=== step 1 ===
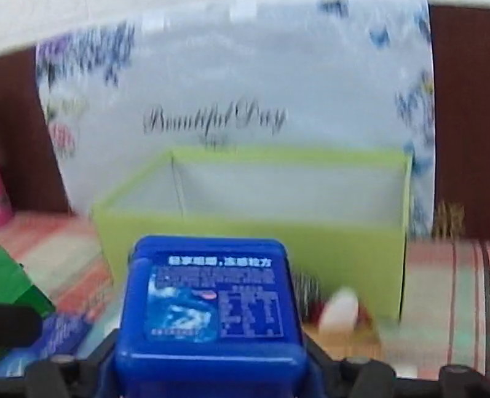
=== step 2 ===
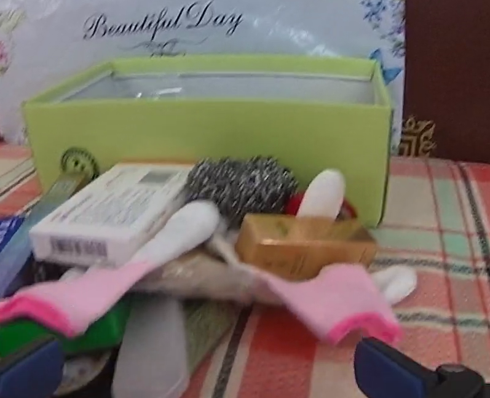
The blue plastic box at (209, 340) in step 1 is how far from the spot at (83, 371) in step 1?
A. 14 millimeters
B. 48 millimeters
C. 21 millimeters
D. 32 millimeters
D
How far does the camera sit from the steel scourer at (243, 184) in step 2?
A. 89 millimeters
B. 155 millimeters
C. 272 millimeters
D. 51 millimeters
C
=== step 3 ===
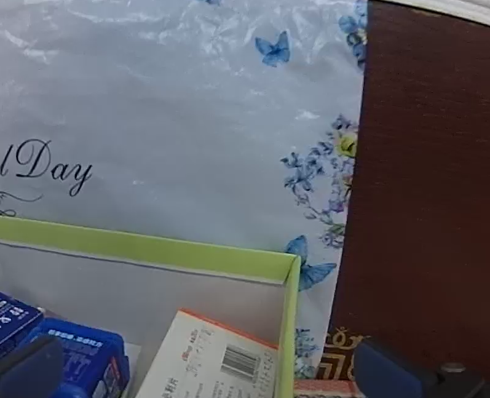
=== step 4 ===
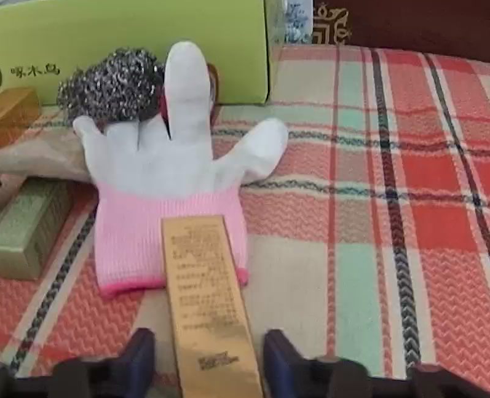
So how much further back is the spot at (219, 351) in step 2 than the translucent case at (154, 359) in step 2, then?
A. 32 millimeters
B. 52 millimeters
A
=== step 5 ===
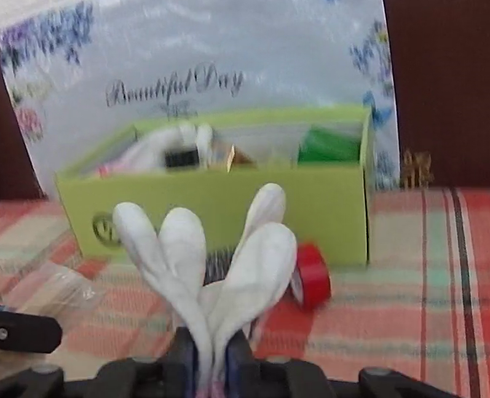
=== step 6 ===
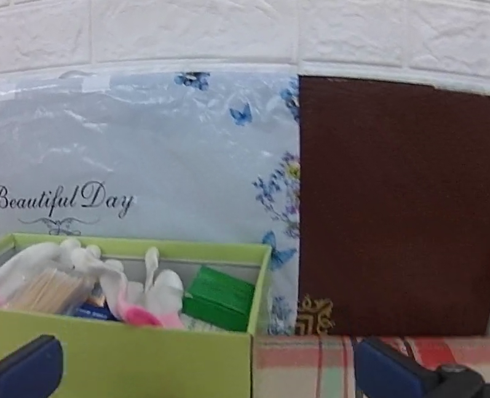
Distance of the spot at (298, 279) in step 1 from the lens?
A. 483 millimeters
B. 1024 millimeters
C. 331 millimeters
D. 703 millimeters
C
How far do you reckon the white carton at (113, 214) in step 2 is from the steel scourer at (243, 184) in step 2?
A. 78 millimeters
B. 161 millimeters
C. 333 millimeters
A
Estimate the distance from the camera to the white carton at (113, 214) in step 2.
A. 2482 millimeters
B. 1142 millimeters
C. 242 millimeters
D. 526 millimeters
C
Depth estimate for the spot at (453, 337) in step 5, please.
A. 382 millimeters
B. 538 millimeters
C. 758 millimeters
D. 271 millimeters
D
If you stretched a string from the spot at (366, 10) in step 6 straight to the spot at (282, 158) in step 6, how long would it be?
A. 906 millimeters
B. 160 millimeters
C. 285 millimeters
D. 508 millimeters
B
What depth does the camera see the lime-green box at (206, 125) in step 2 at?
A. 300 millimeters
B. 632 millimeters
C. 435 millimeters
A
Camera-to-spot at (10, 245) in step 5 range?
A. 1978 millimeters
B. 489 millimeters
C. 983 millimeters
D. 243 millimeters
B
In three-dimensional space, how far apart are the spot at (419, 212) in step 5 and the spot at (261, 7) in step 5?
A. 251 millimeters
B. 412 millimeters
A
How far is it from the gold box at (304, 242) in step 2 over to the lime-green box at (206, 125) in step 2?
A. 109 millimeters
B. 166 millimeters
A
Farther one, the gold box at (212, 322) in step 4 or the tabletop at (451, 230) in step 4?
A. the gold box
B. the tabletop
B
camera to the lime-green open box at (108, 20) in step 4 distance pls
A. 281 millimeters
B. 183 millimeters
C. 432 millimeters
A
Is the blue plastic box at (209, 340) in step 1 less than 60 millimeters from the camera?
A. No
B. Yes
A
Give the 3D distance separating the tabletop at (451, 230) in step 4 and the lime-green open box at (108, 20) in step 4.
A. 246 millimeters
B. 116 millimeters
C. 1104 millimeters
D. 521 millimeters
A
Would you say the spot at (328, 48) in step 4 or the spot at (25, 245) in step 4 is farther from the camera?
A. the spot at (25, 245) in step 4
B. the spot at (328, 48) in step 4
B
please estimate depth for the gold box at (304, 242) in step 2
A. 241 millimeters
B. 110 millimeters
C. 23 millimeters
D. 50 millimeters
A
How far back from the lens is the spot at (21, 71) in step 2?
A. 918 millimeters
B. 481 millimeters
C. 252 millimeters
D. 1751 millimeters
B
